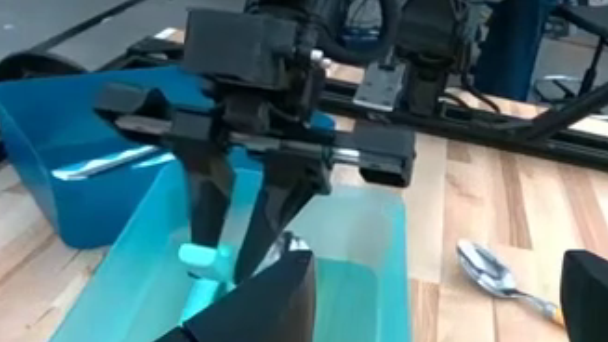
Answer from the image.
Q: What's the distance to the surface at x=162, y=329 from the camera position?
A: 41.1 centimeters.
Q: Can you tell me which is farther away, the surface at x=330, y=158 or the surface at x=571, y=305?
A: The surface at x=330, y=158 is farther.
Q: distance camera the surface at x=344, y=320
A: That's 43.2 centimeters.
